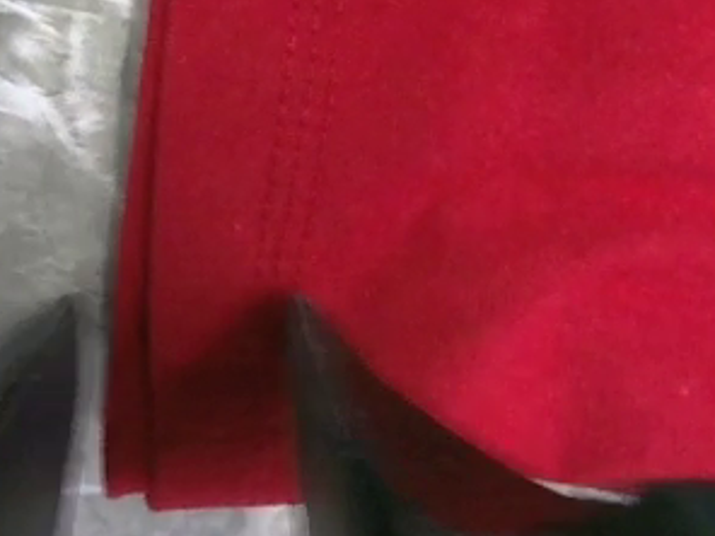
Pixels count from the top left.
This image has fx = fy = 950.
Query: Depth check: which is nearer the camera, the spot at pixel (677,303) or the spot at pixel (129,179)?
Result: the spot at pixel (129,179)
Query: Depth check: which is nearer the camera, the spot at pixel (177,430) or the spot at pixel (353,496)?
Result: the spot at pixel (353,496)
Query: Depth check: which is nearer the camera, the spot at pixel (501,476) or the spot at pixel (56,336)?
Result: the spot at pixel (501,476)
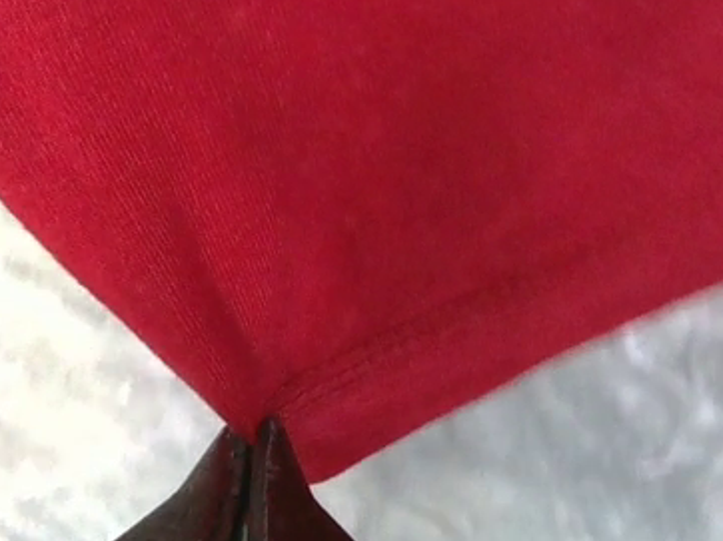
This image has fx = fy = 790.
Query: Depth check: which is nearer the camera, the spot at pixel (344,448) or the spot at pixel (680,502)?
Result: the spot at pixel (344,448)
Query: Depth check: which is nearer the camera, the spot at pixel (376,136) or the spot at pixel (108,378)?
Result: the spot at pixel (376,136)
Query: Depth check: which is nearer the camera, the spot at pixel (234,416) or the spot at pixel (122,376)?
Result: the spot at pixel (234,416)
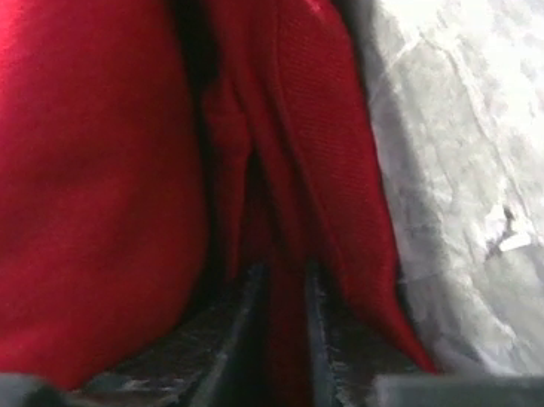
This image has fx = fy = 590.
Query: Depth check: which is nearer the camera, the spot at pixel (382,297) or the spot at pixel (513,76)?
Result: the spot at pixel (513,76)
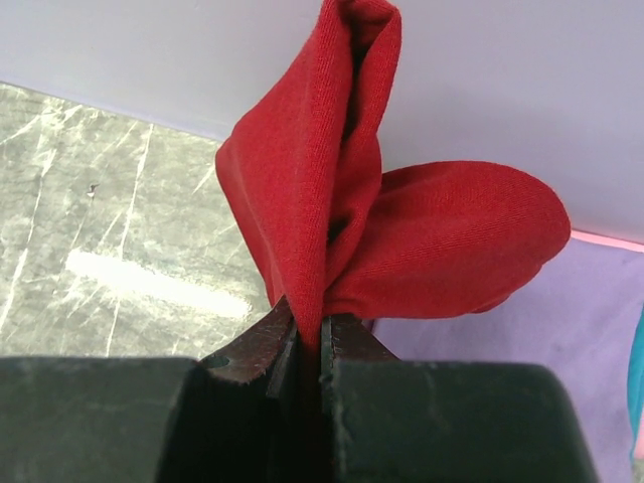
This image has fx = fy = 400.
Query: Depth check: which is nearer the camera, the spot at pixel (217,119) or the spot at pixel (384,465)?
Result: the spot at pixel (384,465)
